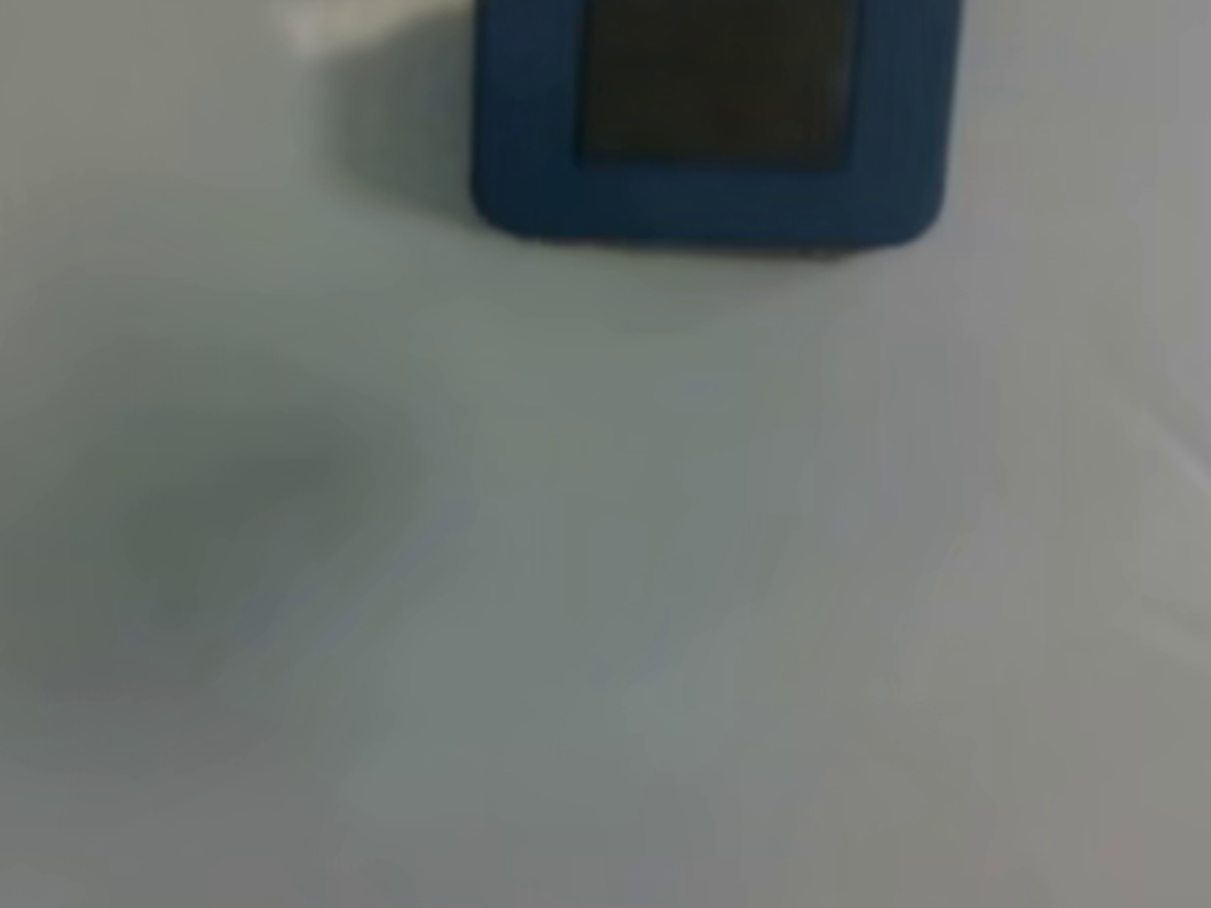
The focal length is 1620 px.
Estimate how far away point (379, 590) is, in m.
0.199
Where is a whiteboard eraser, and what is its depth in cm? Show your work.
Position in the image: (708, 44)
Endpoints: (478, 25), (958, 42)
Span in pixels = sqrt((958 - 478)**2 + (42 - 25)**2) = 480 px
True span ~ 4.9 cm
Depth = focal length * true span / span in pixels = 1620 * 4.9 / 480 = 16.5 cm
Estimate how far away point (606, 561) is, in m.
0.199
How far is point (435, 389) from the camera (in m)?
0.192
